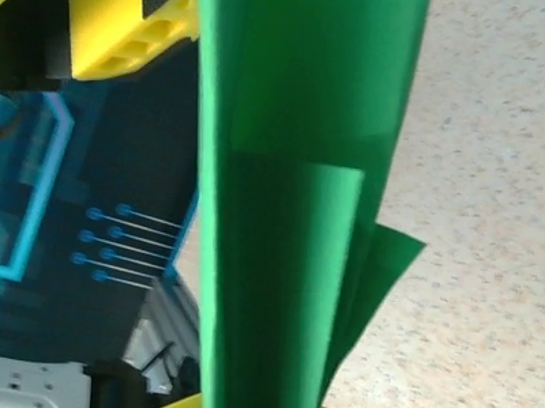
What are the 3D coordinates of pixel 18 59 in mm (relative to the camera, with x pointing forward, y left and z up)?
(167, 82, 47)

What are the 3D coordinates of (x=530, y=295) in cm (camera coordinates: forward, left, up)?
(31.2, -14.7, -5.3)

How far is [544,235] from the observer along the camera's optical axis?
0.316m

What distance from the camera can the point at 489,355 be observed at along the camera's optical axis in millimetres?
321

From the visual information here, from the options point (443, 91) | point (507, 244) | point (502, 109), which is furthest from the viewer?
point (443, 91)

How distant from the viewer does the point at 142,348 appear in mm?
804

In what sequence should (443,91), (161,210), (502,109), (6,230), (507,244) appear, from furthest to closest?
(161,210)
(6,230)
(443,91)
(502,109)
(507,244)

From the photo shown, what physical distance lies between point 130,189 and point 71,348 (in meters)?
0.274

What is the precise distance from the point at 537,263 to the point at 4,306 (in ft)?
2.346

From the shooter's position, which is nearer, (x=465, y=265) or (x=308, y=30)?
(x=308, y=30)

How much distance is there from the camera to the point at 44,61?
0.171 meters

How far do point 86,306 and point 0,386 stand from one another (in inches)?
15.11

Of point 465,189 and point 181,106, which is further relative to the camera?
point 181,106

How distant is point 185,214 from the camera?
0.837 m

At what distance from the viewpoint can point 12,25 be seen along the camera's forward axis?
16.4 cm

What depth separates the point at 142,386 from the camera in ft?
1.702

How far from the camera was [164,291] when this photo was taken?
79.5 cm

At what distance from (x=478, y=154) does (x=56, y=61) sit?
295mm

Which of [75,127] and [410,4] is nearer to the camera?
[410,4]

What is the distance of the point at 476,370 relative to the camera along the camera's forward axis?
0.326 meters

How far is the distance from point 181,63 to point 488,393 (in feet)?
2.010

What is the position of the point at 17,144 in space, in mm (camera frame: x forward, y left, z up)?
(709, 350, 81)

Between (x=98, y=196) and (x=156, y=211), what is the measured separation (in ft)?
0.296
